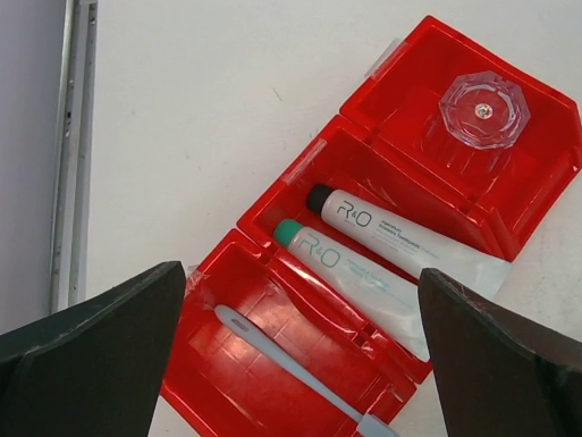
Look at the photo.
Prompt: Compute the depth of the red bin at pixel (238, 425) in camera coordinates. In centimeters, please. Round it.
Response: 34 centimeters or so.

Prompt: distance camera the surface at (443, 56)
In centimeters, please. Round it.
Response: Approximately 38 centimeters.

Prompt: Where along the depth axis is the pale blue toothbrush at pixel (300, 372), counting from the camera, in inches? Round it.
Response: 13 inches or so.

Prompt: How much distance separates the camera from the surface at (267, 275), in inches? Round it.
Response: I'd say 14 inches.

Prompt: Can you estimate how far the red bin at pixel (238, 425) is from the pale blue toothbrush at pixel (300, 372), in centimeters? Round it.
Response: Looks like 6 centimeters.

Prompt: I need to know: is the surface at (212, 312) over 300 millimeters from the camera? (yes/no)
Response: yes

